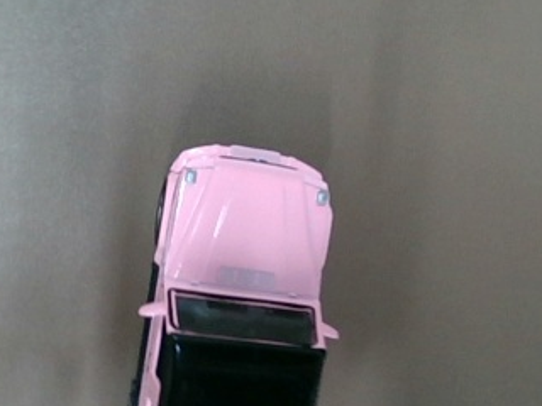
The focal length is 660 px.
the small pink jeep toy at [229, 395] camera depth: 7 inches
the spot at pixel [470, 356] depth estimate: 9 inches
Euclidean the spot at pixel [376, 381]–the small pink jeep toy at [229, 395]: 3 inches
the spot at pixel [97, 70] range from camera: 8 inches
larger camera distance the spot at pixel [376, 381] or the spot at pixel [0, 38]: the spot at pixel [376, 381]
the spot at pixel [197, 313] camera depth: 7 inches
real distance the spot at pixel [166, 87] to the spot at pixel [197, 313]: 3 inches
dist the spot at pixel [0, 38] to the spot at pixel [470, 356]: 8 inches
